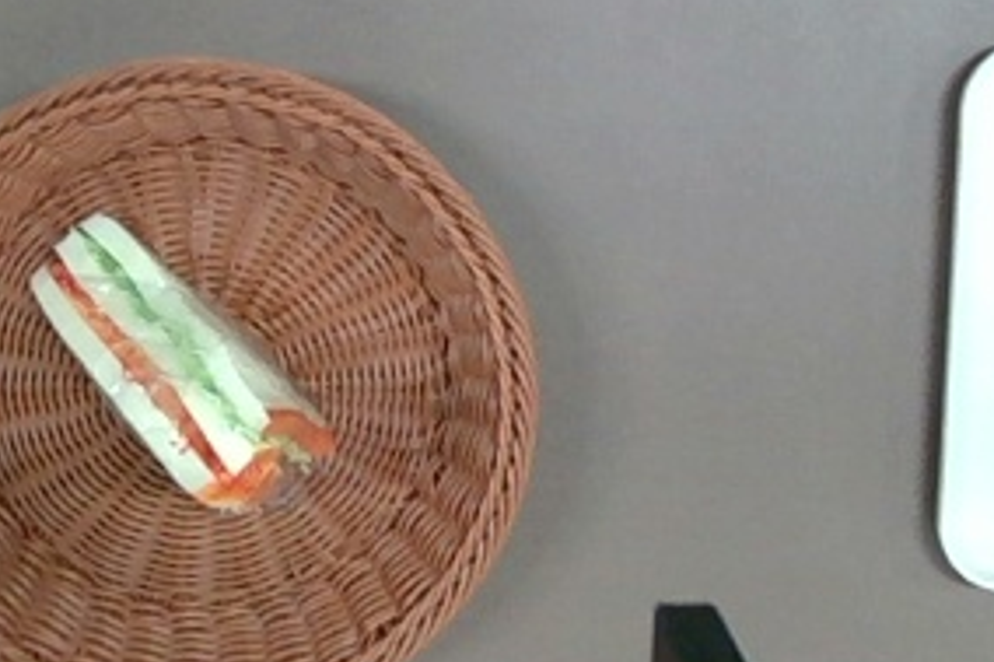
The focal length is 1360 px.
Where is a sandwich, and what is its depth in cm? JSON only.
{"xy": [180, 362], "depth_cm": 54.5}
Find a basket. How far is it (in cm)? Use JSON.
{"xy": [365, 502], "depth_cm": 63.7}
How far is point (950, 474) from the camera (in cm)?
65.8
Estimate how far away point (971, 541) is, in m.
0.662
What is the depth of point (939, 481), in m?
0.660
